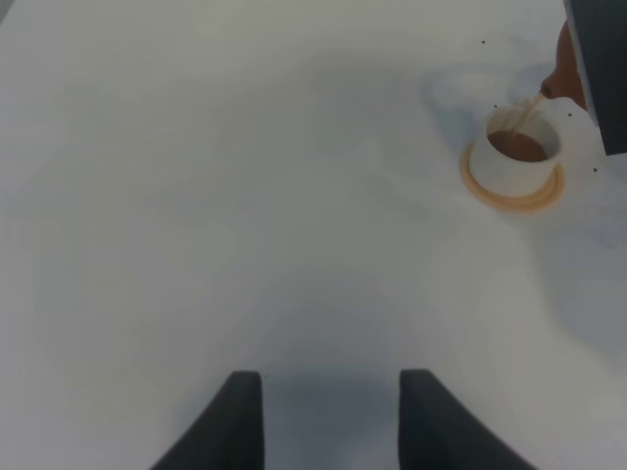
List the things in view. A white cup, a round orange coaster, a brown object with a spout, a dark flat panel, a pale tabletop and two dark gripper fingers.
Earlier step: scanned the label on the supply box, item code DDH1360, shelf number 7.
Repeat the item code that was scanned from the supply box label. The item code was DDH1360.
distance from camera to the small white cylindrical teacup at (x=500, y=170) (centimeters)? It's 39.5 centimetres away.
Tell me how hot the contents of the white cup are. Can't tell from a photo.
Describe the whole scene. A mostly bare, pale tabletop has a small white cup on a round orange coaster toward the upper right. A brown object with a spout is partly in view beside the cup, next to a dark flat panel at the right edge. Two dark gripper fingers reach in from the bottom.
